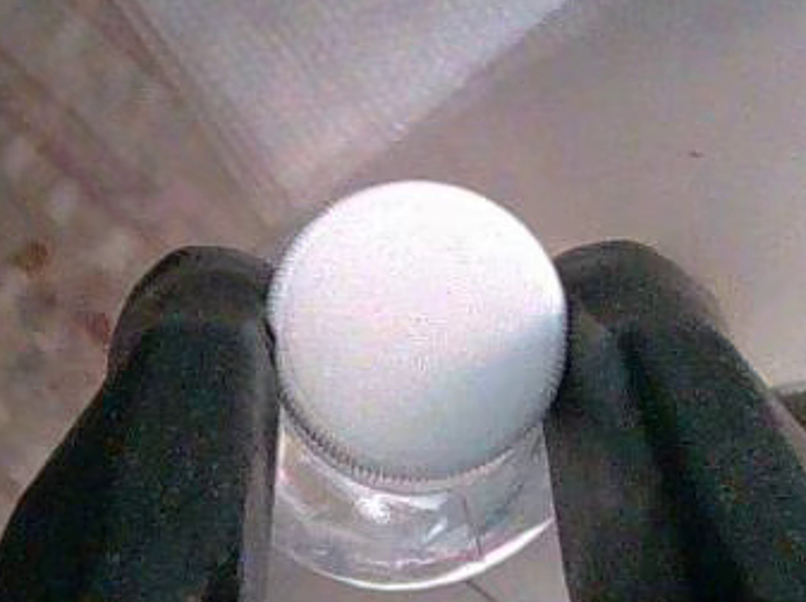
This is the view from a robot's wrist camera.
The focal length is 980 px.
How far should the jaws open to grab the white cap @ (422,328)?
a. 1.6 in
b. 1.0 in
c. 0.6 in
b.
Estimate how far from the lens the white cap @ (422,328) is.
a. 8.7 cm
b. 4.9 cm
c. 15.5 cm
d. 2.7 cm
a.
